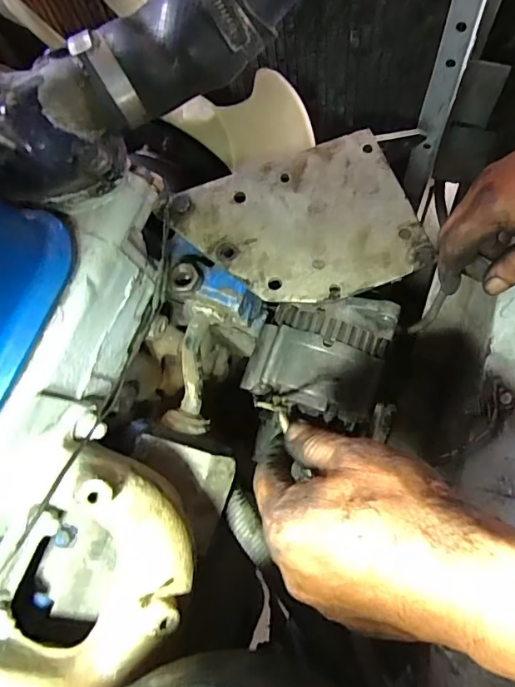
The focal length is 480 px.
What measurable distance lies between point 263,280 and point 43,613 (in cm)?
28.4

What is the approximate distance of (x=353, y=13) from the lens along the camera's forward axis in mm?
398

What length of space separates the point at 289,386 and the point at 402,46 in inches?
12.72

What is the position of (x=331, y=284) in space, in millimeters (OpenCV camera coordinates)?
(62, -48, 374)

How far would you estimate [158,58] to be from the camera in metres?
0.276

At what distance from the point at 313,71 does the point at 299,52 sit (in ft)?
0.072

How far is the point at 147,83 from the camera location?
11.34 inches

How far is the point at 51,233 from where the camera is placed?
0.311m

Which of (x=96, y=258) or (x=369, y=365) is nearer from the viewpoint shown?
(x=96, y=258)

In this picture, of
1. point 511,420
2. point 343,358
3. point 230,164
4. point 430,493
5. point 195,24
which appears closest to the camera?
point 430,493

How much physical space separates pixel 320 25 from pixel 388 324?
288 mm

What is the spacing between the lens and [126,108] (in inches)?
11.68

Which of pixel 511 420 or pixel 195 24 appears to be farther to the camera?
pixel 511 420

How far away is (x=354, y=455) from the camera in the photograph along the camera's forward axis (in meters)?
0.239

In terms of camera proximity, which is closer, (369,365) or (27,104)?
(27,104)

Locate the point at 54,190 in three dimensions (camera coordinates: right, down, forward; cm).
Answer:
(-12.1, -9.7, 31.1)

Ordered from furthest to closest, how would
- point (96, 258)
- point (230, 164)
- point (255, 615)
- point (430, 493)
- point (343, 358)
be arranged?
point (255, 615)
point (230, 164)
point (343, 358)
point (96, 258)
point (430, 493)

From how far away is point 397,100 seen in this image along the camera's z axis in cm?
45.9

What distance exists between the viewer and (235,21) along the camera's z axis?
260mm

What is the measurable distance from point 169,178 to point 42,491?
0.347 metres

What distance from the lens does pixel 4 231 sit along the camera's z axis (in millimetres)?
281

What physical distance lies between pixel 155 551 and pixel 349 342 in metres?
0.228

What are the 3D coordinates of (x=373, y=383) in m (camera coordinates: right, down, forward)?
(0.111, 0.034, 0.438)
